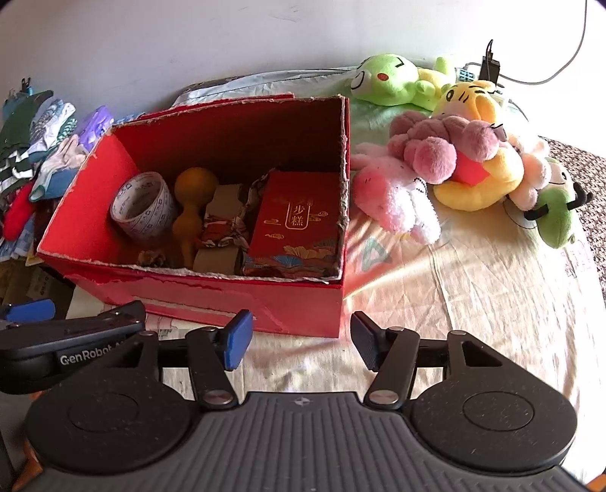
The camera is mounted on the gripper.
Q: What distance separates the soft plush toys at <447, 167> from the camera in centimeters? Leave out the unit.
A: 22
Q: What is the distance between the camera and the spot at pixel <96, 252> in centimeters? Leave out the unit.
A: 28
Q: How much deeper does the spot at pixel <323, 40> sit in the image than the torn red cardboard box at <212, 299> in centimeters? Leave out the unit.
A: 30
